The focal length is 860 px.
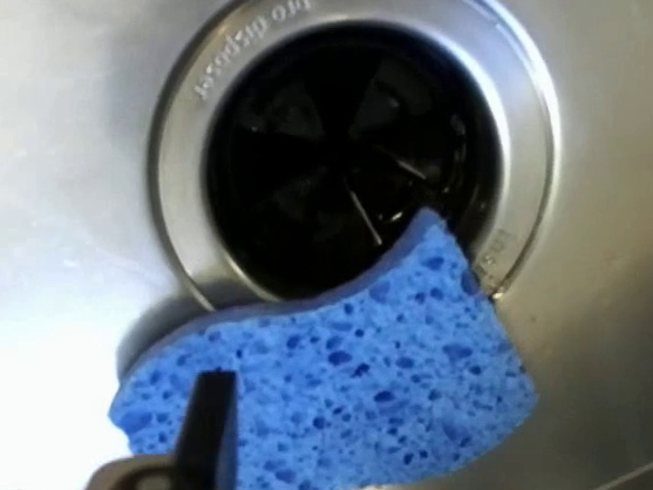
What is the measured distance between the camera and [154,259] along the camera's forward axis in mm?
253

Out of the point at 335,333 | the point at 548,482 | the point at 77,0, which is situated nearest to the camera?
the point at 77,0

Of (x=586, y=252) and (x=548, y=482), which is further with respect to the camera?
(x=548, y=482)

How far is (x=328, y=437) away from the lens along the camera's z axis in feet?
0.85

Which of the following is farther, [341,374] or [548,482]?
[548,482]

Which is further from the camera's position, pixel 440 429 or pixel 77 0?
pixel 440 429

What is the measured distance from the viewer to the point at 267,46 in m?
0.24

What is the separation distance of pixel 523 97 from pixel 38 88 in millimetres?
135

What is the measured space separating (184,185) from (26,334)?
66 mm

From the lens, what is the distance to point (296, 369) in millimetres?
250

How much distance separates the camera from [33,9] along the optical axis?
0.23 metres

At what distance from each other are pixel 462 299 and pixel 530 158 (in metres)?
0.05

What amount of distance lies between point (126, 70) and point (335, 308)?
0.09 metres

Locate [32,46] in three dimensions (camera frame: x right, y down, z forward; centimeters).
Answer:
(-7.7, -5.2, 22.8)

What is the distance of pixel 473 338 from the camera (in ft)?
0.82

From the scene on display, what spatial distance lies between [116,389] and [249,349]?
4.8 cm

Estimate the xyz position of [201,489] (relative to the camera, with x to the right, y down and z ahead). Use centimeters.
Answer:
(-1.7, 3.3, 11.4)

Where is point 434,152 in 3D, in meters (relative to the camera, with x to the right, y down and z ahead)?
(0.035, -0.029, 0.282)

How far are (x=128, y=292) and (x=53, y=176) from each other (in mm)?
40

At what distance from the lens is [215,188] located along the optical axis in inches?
10.10

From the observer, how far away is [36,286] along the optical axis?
25.0 centimetres

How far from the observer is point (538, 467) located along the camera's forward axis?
11.37 inches

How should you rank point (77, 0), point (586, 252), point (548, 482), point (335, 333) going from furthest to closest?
1. point (548, 482)
2. point (586, 252)
3. point (335, 333)
4. point (77, 0)
